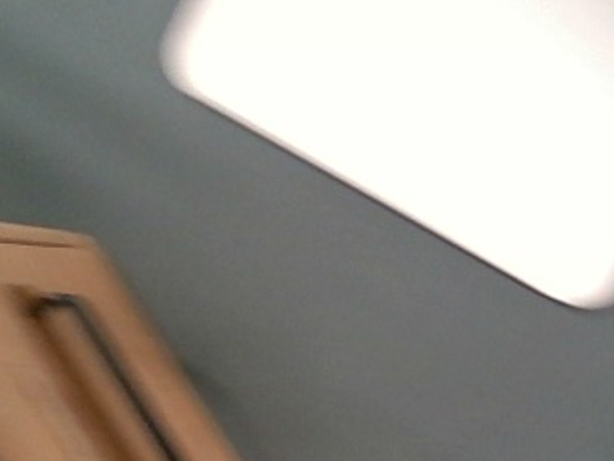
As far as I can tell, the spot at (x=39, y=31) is 67.7cm from the camera.
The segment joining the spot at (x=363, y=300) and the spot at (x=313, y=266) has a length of 4.7cm.
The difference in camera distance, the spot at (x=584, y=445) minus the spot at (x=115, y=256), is -12.9cm.
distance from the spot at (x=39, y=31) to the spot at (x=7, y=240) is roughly 22.2cm
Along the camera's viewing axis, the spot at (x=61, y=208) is 66.3cm out.
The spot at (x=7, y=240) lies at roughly 53.3cm from the camera.
